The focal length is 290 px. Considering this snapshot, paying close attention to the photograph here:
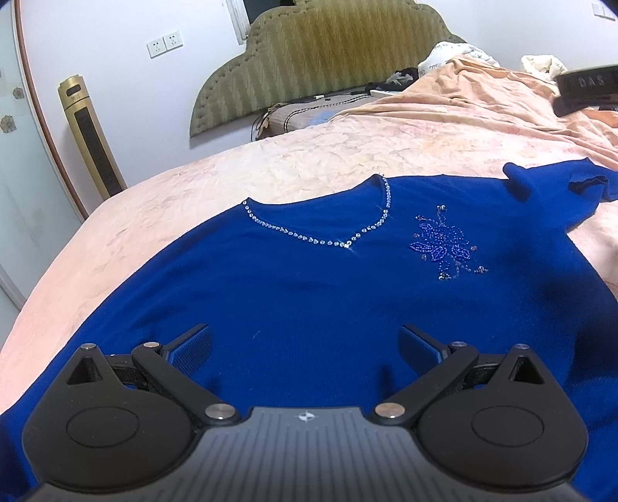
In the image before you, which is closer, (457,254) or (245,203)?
(457,254)

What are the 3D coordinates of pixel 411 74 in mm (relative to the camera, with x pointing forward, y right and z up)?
(1017, 462, 803)

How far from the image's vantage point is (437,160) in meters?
0.39

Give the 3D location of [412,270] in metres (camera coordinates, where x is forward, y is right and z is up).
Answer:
(0.232, 0.090, -0.011)

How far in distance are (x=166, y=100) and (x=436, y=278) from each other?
1.46 m

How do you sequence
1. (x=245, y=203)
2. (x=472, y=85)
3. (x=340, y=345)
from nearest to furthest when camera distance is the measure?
1. (x=340, y=345)
2. (x=245, y=203)
3. (x=472, y=85)

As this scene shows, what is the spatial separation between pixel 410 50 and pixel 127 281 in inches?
77.23

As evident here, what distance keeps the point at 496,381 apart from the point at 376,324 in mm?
135

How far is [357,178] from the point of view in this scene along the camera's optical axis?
0.40 m

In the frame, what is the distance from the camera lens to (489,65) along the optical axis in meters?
0.60

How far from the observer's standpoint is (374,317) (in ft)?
0.67

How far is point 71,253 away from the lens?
444 mm

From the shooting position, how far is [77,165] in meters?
1.11

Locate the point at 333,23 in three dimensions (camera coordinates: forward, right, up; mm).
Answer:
(1181, 153, 1273)

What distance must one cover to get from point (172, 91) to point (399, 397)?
153.6 centimetres

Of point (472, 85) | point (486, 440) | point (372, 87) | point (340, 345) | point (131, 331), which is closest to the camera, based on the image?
point (486, 440)

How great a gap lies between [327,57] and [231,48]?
1.680ft

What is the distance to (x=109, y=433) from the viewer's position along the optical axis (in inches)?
1.70

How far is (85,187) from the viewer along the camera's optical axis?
1.19m

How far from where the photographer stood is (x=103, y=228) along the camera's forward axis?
0.50 metres

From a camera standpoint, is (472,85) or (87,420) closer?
(87,420)

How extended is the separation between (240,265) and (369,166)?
0.868 ft

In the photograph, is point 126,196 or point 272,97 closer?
point 126,196
